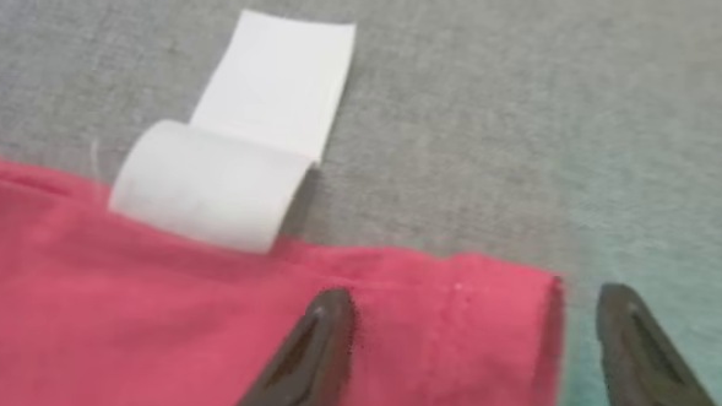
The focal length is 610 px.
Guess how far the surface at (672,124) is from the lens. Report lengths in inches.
5.4 inches.

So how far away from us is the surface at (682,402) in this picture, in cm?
7.2 centimeters.

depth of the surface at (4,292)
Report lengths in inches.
4.2 inches.

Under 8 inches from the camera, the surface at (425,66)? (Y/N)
Y.

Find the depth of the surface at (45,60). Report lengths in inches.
5.3 inches.

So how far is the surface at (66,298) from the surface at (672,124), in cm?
13.0 centimeters.

